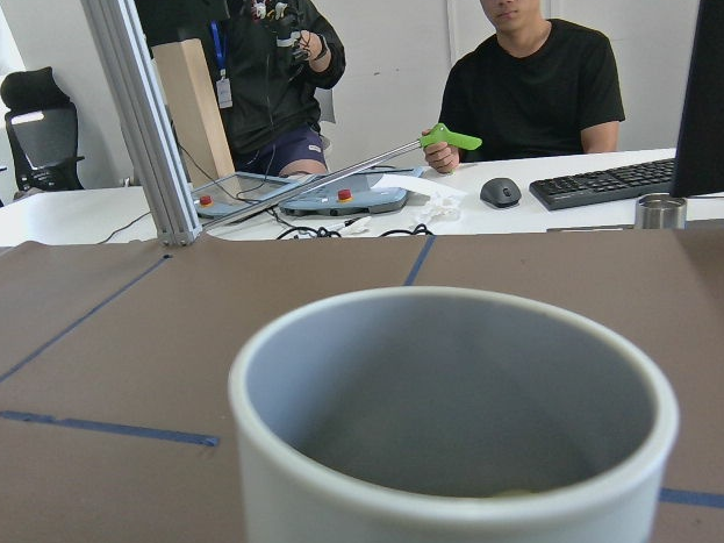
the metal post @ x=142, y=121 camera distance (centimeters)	75.0
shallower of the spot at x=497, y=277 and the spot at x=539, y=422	spot at x=539, y=422
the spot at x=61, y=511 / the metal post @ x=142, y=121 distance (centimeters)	53.1
